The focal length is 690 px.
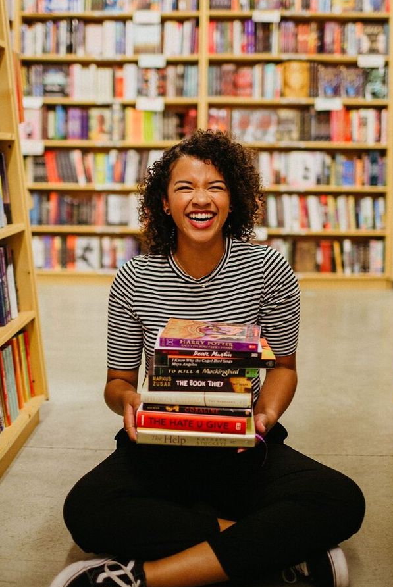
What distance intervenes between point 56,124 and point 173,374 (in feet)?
12.9

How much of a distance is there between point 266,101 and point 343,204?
0.91 metres

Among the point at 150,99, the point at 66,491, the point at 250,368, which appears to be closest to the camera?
the point at 250,368

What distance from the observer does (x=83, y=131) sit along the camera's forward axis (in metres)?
4.98

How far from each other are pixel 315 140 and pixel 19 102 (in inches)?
105

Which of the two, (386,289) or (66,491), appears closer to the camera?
(66,491)

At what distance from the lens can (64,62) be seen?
16.4ft

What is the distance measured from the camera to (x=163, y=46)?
482 cm

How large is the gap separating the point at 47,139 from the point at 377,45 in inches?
95.3

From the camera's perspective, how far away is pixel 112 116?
194 inches

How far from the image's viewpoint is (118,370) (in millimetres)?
1702

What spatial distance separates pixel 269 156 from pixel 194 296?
3.45m

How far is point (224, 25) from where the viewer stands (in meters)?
4.79

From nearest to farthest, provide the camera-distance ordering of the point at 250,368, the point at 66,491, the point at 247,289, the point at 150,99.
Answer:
the point at 250,368, the point at 247,289, the point at 66,491, the point at 150,99

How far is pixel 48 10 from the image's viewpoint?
4.83 meters

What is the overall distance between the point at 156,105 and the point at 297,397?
277cm

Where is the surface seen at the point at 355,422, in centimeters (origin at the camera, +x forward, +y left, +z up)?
(252, -58, -47)

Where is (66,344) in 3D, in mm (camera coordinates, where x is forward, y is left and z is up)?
(3506, 658, -257)

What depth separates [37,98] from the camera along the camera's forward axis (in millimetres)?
4879

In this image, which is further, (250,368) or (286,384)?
(286,384)

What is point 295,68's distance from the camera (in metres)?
4.79

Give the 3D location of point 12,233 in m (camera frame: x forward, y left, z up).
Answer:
(2.26, 0.60, 0.19)

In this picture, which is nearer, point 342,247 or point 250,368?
point 250,368
